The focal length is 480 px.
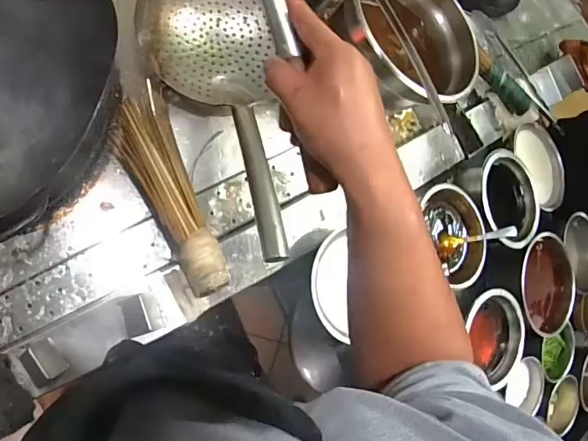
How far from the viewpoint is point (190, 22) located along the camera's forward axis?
0.69 metres

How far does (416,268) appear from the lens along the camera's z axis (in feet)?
1.17

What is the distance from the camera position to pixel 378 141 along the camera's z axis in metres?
0.35

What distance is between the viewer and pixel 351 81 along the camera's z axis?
336 millimetres

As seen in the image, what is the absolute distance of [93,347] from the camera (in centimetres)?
56.9

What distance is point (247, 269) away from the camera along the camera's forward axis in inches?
26.96

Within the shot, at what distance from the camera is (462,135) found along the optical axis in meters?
0.88

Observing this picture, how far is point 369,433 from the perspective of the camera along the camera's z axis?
0.786 feet

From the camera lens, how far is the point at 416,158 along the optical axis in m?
0.86
